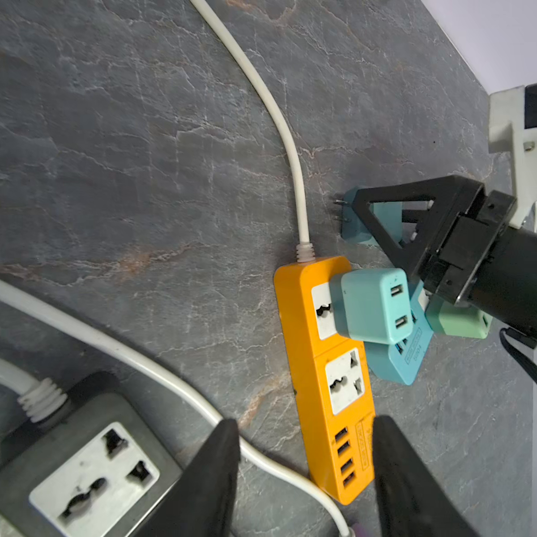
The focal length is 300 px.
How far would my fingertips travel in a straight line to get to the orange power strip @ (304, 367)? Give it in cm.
It measures 11 cm.

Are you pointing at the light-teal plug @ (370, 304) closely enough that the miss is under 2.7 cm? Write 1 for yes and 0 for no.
0

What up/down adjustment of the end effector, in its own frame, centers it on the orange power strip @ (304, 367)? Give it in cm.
It's 6 cm down in the gripper's frame.

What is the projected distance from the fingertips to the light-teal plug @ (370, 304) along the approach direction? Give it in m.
Roughly 0.09 m.

